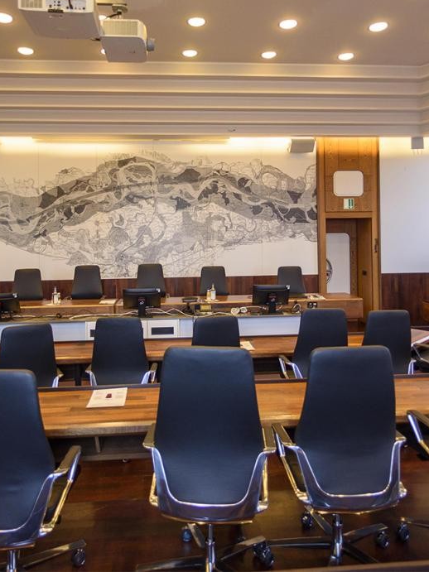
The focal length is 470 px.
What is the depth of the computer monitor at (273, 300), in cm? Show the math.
Opposite edges: (251, 298), (289, 298)
Actual size ~ 39.5 cm
Size in the image = 289 - 251 = 38 px
Depth = focal length * actual size / size in the image = 470 * 39.5 / 38 = 488.6 cm
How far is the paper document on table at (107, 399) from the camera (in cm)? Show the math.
Opposite edges: (88, 398), (127, 396)
Actual size ~ 20.3 cm
Size in the image = sqrt((127 - 88)**2 + (398 - 396)**2) = 39 px
Depth = focal length * actual size / size in the image = 470 * 20.3 / 39 = 244.6 cm
